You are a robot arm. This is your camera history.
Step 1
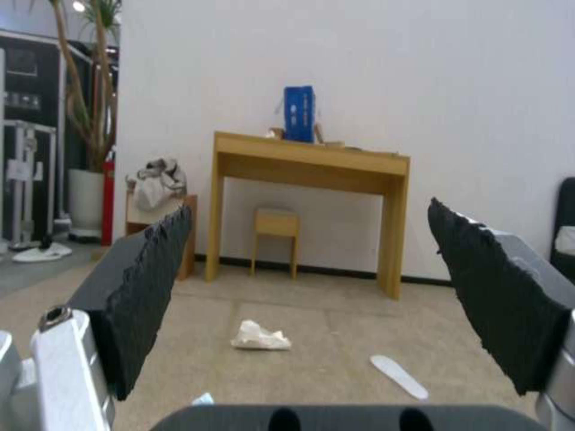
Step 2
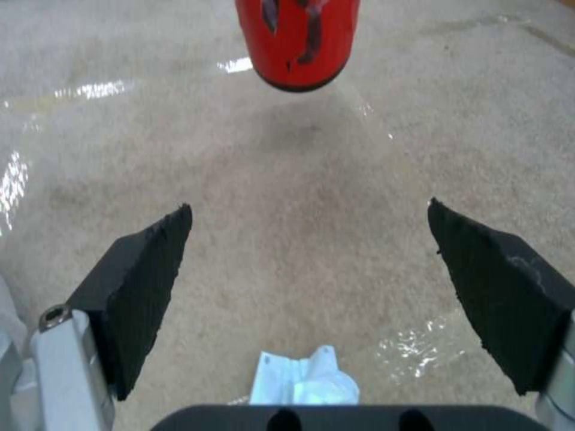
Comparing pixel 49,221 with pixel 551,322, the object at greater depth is pixel 49,221.
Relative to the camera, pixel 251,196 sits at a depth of 0.49 m.
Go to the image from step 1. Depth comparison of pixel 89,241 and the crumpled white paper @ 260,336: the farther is pixel 89,241.
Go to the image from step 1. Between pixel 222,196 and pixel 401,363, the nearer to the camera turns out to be pixel 401,363.
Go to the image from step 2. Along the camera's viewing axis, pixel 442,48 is 0.78 m out.
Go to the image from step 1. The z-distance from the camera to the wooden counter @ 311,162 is 2.09 m.
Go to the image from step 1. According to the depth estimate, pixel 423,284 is 2.57 m from the camera.
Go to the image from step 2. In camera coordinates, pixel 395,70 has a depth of 0.72 m.
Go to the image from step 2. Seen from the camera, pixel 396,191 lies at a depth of 0.49 m.
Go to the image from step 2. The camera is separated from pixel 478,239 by 0.10 m.
